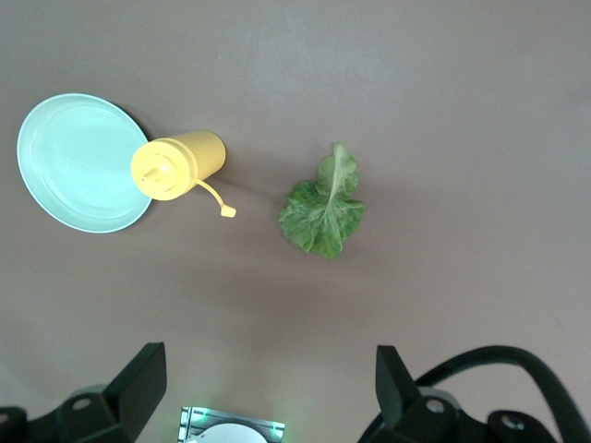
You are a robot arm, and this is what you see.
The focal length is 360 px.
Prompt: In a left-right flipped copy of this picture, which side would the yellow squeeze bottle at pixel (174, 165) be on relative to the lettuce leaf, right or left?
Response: right

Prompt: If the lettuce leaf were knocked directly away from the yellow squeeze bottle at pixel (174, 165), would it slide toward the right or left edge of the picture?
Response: right

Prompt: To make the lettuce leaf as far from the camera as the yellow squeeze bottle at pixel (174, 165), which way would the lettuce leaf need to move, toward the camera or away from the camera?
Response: toward the camera

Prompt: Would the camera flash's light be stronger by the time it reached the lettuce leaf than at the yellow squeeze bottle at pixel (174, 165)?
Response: no

